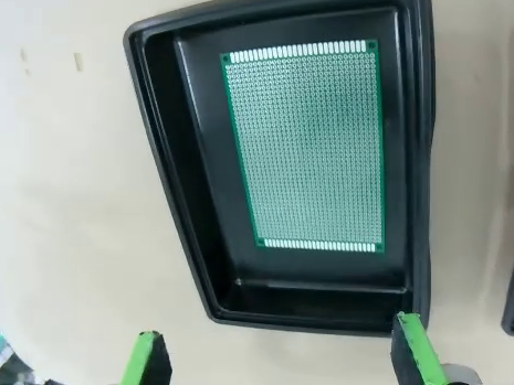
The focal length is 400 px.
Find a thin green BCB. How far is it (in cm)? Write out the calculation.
Position in the image: (308, 146)
Opposite edges: (238, 155), (382, 145)
Size in pixels = sqrt((382 - 238)^2 + (155 - 145)^2) = 144 px
Actual size: about 7.9 cm
Distance = focal length * actual size / size in pixels = 400 * 7.9 / 144 = 21.9 cm
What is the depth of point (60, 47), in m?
0.207
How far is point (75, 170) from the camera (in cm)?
25.7
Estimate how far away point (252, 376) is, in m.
0.332
